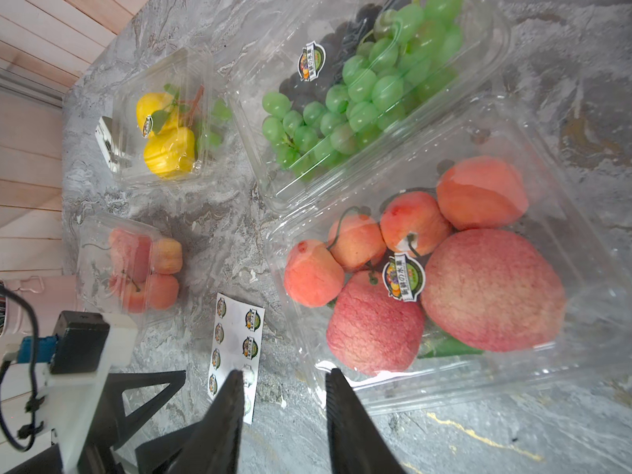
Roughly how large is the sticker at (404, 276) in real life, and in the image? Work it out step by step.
True size ≈ 2.2 cm
Edge pixels: (393, 297), (414, 259)
Size in the image = √((414 − 393)² + (297 − 259)²) = 43 px
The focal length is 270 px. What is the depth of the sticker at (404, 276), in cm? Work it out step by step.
Depth = focal length × true size / size in the image = 270 × 2.2 / 43 = 13.8 cm
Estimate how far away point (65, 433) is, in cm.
17.9
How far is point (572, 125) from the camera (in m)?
0.163
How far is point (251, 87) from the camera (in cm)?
31.5
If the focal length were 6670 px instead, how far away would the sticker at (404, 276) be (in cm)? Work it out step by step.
Depth = focal length × true size / size in the image = 6670 × 2.2 / 43 = 341.3 cm
